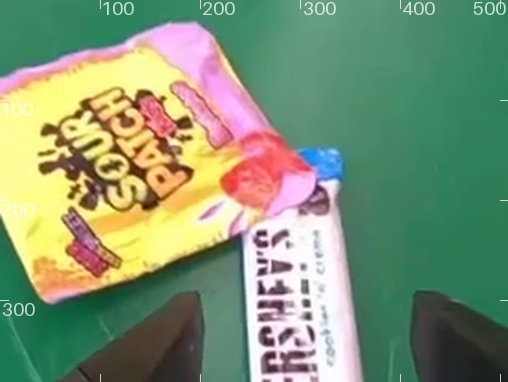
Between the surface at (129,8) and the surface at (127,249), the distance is 9cm.
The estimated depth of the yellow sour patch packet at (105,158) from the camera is 16cm.
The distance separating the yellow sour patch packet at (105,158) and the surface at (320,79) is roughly 8cm.
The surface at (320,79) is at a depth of 20cm.
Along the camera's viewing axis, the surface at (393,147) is 19cm out.
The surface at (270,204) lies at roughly 17cm from the camera.
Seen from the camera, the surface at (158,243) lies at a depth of 15cm.
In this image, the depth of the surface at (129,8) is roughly 20cm.
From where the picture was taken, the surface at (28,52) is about 18cm away.
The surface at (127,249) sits 15cm from the camera.
